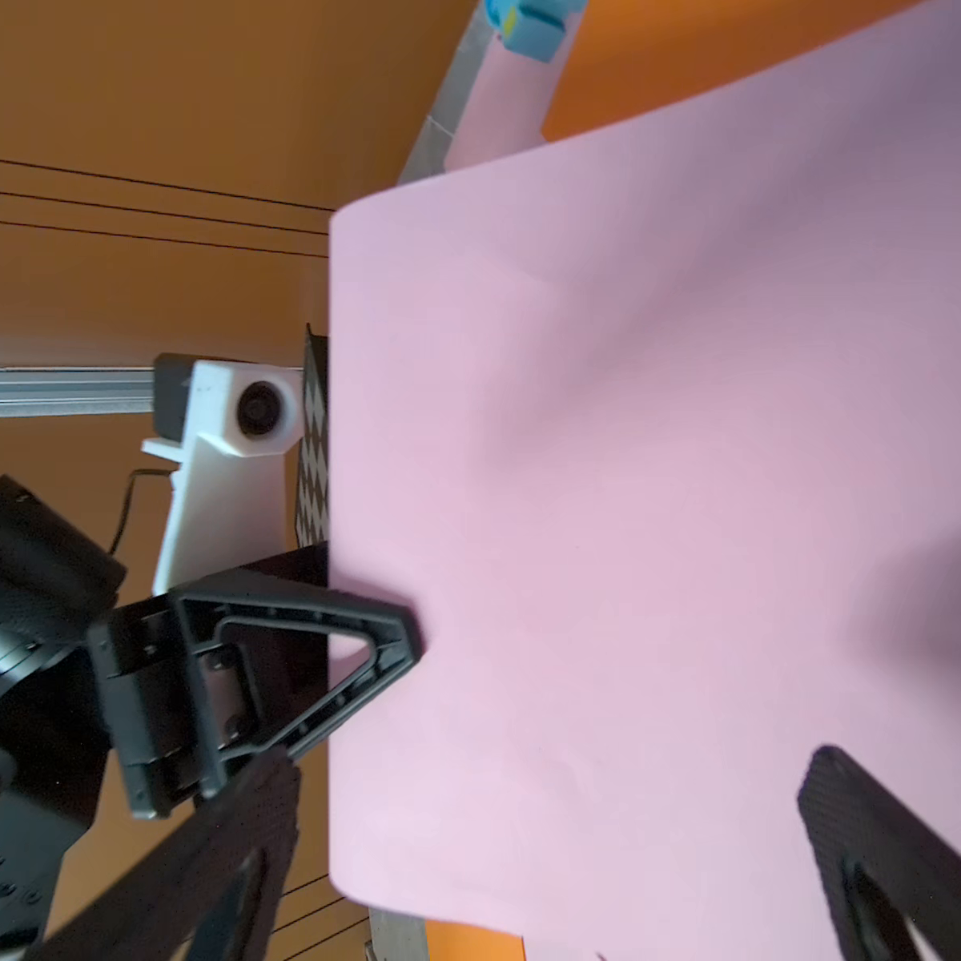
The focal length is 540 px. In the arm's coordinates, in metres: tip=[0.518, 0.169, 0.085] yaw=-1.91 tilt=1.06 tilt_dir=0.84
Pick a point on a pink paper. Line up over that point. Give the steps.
Pink paper: pixel (698, 365)
Going straight down, the gripper lands at: (773, 685)
Error right in the picture ~ -0.018 m
Error up in the picture ~ 0.070 m
Picture right, in the arm's axes = (cos(yaw), sin(yaw)) = (cos(-1.91), sin(-1.91)) = (-0.333, -0.943)
Picture up, in the arm's axes = (-sin(yaw), cos(yaw)) = (0.943, -0.333)
Move = error right * picture right + error up * picture up = -0.018 * (-0.333, -0.943) + 0.070 * (0.943, -0.333) = (0.072, -0.006) m
Target = tip + move = (0.518, 0.169) + (0.072, -0.006) = (0.590, 0.163) m
Length of the move = sqrt(0.072**2 + (-0.006)**2) = 0.072 m
Lined up already (within 0.02 m)? 0.072 >= 0.02, so no
